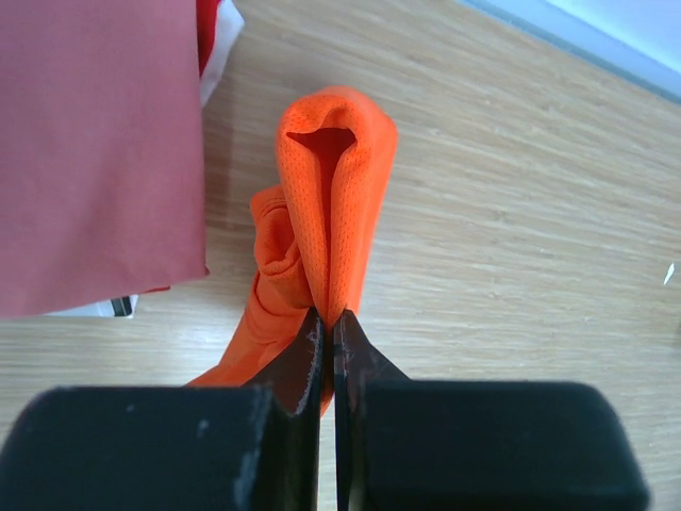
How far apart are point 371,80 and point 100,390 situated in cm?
33.5

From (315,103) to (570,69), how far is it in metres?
0.384

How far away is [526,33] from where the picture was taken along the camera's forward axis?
37.0cm

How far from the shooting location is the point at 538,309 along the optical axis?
47.0cm

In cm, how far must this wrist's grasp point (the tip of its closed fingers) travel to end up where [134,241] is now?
13.6

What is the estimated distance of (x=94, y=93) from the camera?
194 mm

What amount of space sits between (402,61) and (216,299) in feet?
0.792

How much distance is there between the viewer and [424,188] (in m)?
0.373

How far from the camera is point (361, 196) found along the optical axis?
0.131m

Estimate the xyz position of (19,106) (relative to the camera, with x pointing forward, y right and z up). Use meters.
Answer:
(0.185, -0.144, 0.067)

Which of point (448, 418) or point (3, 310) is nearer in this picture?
point (448, 418)

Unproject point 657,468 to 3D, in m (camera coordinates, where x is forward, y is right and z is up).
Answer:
(0.675, 0.515, -0.344)

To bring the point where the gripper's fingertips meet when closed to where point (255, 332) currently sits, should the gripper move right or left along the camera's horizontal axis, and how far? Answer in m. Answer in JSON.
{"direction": "left", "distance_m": 0.032}

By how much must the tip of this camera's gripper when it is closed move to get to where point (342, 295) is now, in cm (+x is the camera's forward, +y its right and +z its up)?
(-1.7, 0.4, 0.6)

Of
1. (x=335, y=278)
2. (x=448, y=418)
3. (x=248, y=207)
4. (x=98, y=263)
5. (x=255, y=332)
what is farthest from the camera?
(x=248, y=207)

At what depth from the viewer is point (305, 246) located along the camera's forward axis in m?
0.130

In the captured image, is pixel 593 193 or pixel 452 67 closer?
pixel 452 67

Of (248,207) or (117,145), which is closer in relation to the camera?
(117,145)

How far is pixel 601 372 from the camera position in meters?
0.548

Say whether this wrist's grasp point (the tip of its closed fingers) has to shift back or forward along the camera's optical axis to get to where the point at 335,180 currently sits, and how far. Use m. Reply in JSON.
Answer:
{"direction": "back", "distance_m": 0.022}

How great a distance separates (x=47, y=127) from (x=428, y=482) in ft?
0.748

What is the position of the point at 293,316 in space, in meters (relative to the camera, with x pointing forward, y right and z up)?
(0.160, -0.018, -0.022)

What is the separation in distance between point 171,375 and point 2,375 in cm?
11.0

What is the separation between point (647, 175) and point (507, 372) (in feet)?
0.921

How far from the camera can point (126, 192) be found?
0.213 m

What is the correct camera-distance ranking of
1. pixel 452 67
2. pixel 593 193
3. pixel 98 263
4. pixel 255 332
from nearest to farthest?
pixel 255 332, pixel 98 263, pixel 452 67, pixel 593 193

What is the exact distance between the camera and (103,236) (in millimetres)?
217
